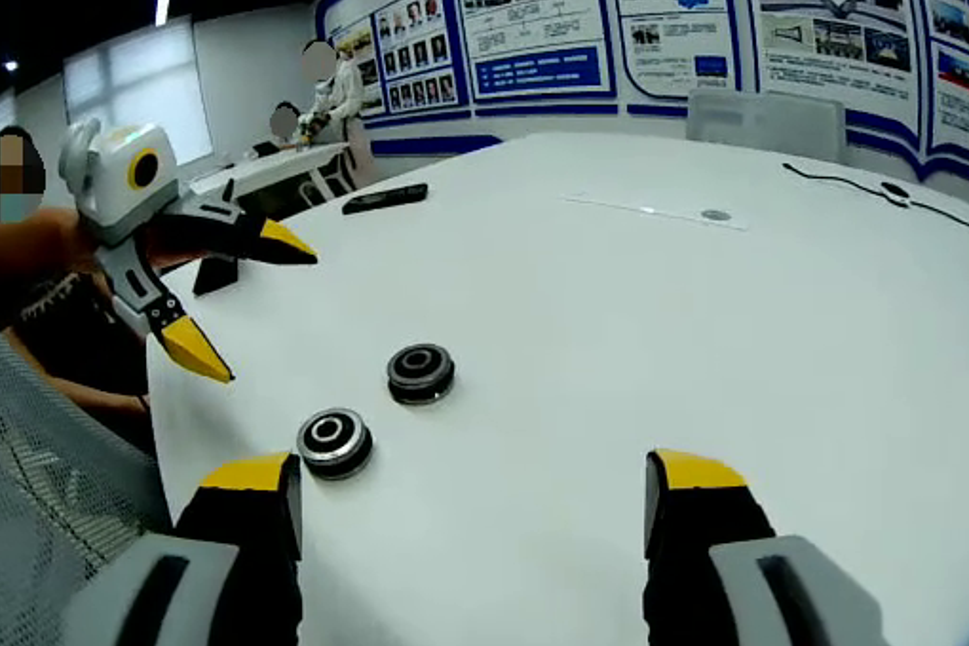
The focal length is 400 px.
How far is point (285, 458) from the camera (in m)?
0.09
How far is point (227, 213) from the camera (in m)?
0.23
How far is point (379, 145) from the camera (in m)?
3.62
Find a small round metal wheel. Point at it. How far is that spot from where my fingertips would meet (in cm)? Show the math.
Where the fingertips would meet: at (485, 454), depth: about 12.5 cm
Small round metal wheel: at (420, 373), depth: about 24.1 cm
Forward = object depth - fingertip depth = 24.1 - 12.5 = 11.6 cm
Right of the fingertips: about -3.6 cm
Down from the fingertips: about 0.2 cm
Straight-line distance = sqrt(forward^2 + right^2 + down^2) = sqrt(11.6^2 + (-3.6)^2 + 0.2^2) = 12.1 cm
